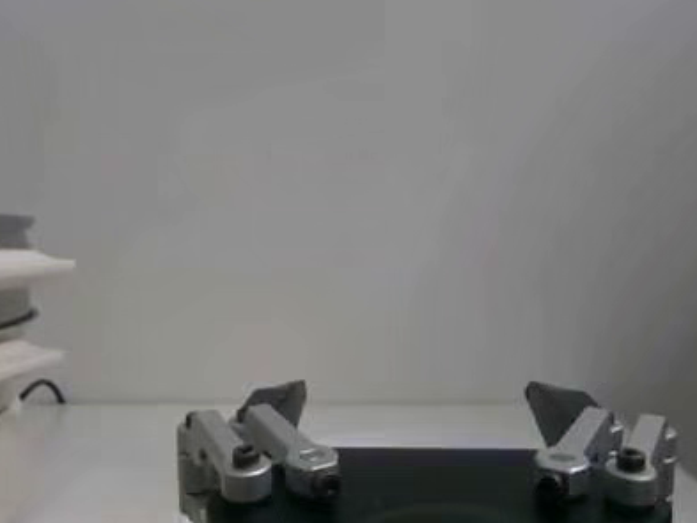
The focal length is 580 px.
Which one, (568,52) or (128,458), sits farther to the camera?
(568,52)

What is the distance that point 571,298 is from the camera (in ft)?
2.353

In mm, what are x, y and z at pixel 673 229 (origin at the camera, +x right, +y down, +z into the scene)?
(413, -41, 707)

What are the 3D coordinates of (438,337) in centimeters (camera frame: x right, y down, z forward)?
(11.5, 9.6, 72.5)

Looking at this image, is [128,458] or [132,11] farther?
[132,11]

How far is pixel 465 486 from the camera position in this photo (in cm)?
14.6

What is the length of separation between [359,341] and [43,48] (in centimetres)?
51.9

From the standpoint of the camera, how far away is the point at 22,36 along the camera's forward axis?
719 millimetres

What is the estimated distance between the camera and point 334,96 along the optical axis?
70.8cm

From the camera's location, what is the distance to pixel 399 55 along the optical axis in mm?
701

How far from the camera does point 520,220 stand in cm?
71.2

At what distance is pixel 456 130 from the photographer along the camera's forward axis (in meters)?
0.706

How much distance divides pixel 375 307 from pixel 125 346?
314mm

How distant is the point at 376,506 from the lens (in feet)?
0.455

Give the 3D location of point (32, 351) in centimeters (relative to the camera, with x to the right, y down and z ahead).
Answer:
(-20.9, 6.0, 40.2)

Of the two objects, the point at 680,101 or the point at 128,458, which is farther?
the point at 680,101

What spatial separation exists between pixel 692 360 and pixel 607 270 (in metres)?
0.166

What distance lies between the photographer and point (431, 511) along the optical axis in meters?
0.135

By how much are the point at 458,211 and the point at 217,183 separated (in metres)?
0.298

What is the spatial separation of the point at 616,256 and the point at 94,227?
64.9 cm

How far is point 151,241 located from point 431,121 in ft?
1.227
